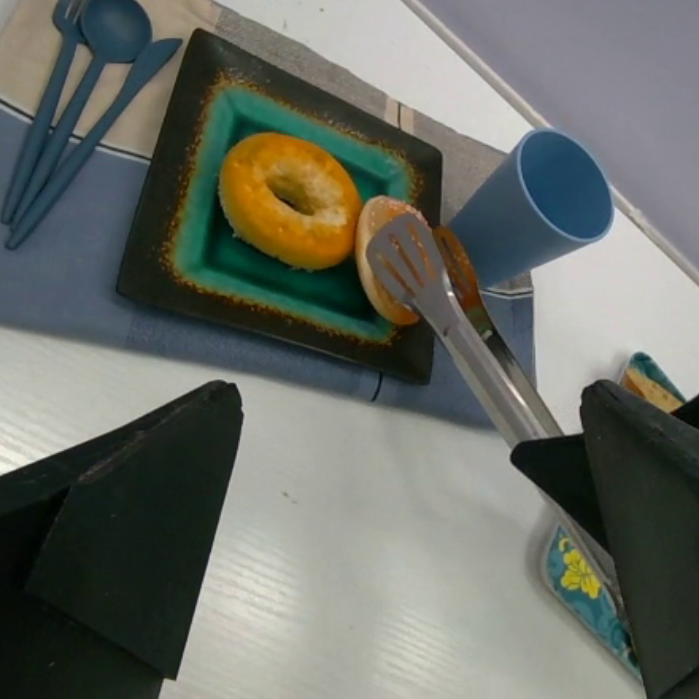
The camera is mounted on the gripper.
Q1. How far does the teal plate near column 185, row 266 sit to either side of the jaws (cm)? Answer in a sentence.
A1. I'd say 13.9cm to the left.

Q2. From the wrist camera view, how far is the orange donut near column 291, row 202 from the fingertips (cm)? Tell me briefly.
A2. 28.2cm.

Q3. If the end effector travels 8cm straight along where it's pointed, does it stop short of the teal plate? Return a boolean.
A3. true

